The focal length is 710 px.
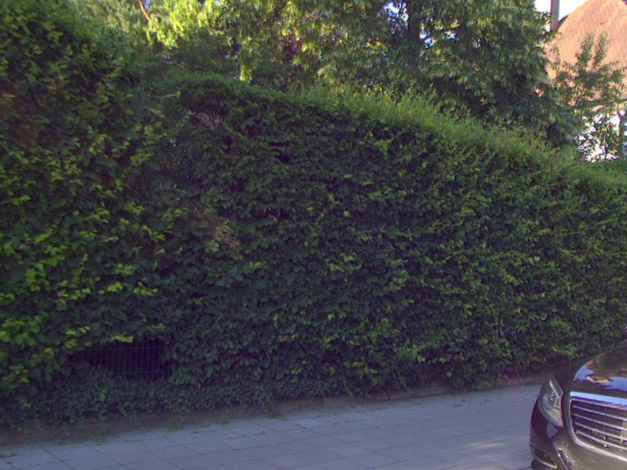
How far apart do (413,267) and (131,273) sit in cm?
307

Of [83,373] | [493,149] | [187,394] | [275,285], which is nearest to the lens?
[83,373]

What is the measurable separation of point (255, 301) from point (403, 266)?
1596 mm

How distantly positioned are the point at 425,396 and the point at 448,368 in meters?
0.54

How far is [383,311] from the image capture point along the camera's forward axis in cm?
722

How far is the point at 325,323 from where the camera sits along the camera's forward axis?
6.80 m

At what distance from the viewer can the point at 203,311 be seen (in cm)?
629

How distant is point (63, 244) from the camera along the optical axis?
5.27 metres

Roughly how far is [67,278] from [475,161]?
4432 mm

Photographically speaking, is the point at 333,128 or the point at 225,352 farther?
the point at 333,128

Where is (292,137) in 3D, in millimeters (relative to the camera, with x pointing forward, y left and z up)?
(6485, 186, 841)

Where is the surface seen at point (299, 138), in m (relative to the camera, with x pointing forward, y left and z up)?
(6.52, 0.11, 0.84)

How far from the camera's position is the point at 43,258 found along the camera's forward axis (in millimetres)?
5194

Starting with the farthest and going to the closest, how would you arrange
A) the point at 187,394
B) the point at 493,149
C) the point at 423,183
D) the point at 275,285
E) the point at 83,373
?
the point at 493,149, the point at 423,183, the point at 275,285, the point at 187,394, the point at 83,373

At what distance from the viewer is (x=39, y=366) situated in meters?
5.26

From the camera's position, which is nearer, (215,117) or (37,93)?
(37,93)

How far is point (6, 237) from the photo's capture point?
16.7ft

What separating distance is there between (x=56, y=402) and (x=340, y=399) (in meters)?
2.89

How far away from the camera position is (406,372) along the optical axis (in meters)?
7.70

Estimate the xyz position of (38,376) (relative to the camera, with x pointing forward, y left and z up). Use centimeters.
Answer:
(530, 203, -102)

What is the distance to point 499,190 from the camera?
321 inches

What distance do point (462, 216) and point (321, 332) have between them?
208 cm

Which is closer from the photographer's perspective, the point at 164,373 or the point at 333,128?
the point at 164,373
